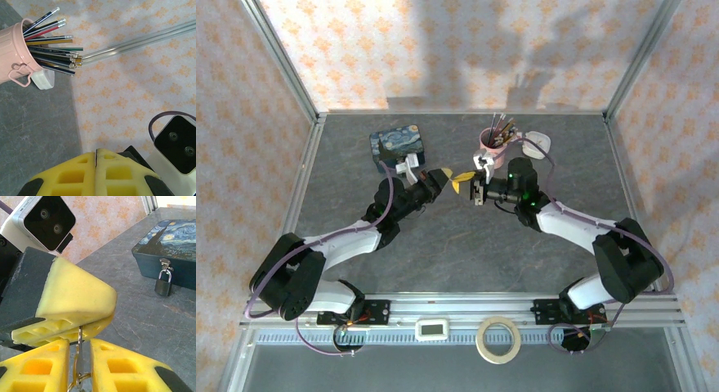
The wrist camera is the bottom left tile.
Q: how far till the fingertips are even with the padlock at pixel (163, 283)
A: approx. 25 centimeters
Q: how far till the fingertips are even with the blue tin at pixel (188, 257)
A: approx. 22 centimeters
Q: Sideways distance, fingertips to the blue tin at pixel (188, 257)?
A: right 18 centimeters
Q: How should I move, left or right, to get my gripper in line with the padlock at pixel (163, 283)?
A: right
